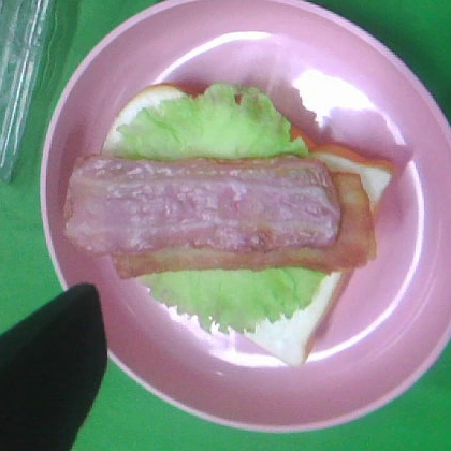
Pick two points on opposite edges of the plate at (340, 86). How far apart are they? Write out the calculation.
Physical size ≈ 20.5 cm
Opposite edges: (130, 19), (389, 401)
Size in pixels = √((389 − 130)² + (401 − 19)²) = 462 px
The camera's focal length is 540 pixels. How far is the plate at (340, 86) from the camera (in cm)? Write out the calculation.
Distance = focal length × physical size / size in pixels = 540 × 20.5 / 462 = 24.0 cm
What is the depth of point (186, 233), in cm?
24.8
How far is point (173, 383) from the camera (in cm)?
27.7
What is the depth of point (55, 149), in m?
0.26
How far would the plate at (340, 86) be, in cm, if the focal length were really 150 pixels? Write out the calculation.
Distance = focal length × physical size / size in pixels = 150 × 20.5 / 462 = 6.7 cm
